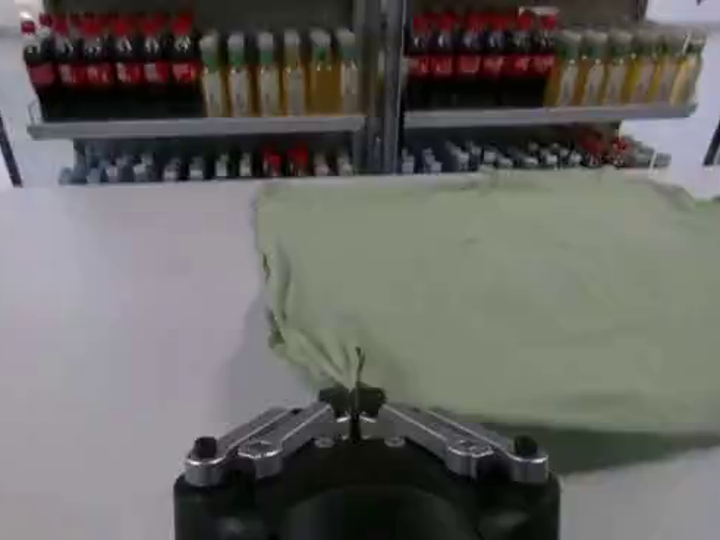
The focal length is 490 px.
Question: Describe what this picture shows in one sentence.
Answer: A robot gripper pinches the edge of a light green cloth on a white table, with shelves of bottled drinks in the background.

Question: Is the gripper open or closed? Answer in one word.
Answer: Closed

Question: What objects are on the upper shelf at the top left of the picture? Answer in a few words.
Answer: Bottles of drinks

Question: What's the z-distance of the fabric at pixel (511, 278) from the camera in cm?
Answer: 44.6

